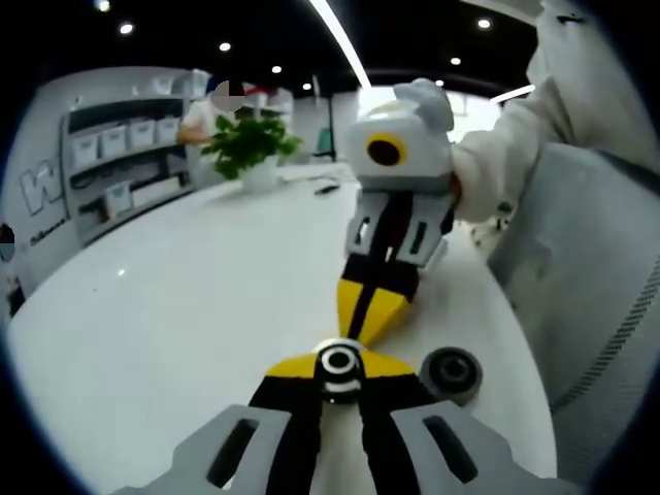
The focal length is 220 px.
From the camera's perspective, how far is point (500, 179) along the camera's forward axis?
0.651ft

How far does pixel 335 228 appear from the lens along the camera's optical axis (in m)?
0.36

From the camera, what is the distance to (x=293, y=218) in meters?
0.43

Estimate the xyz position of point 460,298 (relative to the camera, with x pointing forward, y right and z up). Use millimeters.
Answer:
(188, 123, -45)

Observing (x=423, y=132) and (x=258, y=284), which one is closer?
(x=423, y=132)

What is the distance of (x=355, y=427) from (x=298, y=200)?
531 mm

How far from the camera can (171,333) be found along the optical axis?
0.506 ft

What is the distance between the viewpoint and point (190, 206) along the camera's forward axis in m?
0.67

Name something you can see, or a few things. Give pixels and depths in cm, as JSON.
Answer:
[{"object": "metal wheel", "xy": [339, 362], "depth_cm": 11.2}]

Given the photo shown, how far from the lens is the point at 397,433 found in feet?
0.16

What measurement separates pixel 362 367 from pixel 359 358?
11 millimetres

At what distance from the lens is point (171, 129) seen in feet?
4.87

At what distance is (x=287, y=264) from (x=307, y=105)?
17.123 ft

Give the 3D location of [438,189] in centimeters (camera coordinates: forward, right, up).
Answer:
(14.7, 7.7, 4.7)

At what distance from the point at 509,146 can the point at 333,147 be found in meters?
1.97

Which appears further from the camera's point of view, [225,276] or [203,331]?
[225,276]

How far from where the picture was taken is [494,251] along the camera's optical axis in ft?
0.81

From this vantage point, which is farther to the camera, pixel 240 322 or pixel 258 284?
pixel 258 284
